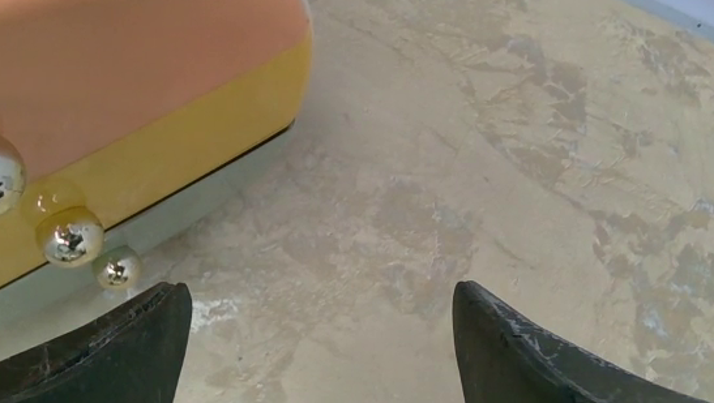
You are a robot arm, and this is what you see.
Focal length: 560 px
Question: How far into the scene is the point at (221, 401), counting from the camera (inches)? Answer in JSON.
Answer: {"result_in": 12.9}

Question: What's the z-distance of the point at (199, 41) from the camera (inches)? Answer in JSON.
Answer: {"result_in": 6.3}

Question: How far from the camera would you say the point at (584, 312) is (inches)? Answer in JSON.
Answer: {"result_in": 15.1}

Question: What depth does the camera see the point at (697, 201) at (inches)? Answer in JSON.
Answer: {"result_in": 16.6}

Question: From where this photo was taken, how far away is the point at (200, 277) (inches)? Answer in JSON.
Answer: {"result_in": 13.4}

Question: Tell me the depth offset from the point at (253, 277) to the point at (612, 108). Measure in inches. Answer in JSON.
Answer: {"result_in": 3.1}

Question: how far is it the point at (253, 277) to the point at (221, 401)
Measure in inches. Answer in JSON.
Answer: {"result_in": 2.9}

Question: Could you tell me how far apart the point at (612, 108) and the point at (697, 201) really are (inches)? Answer in JSON.
Answer: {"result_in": 3.7}

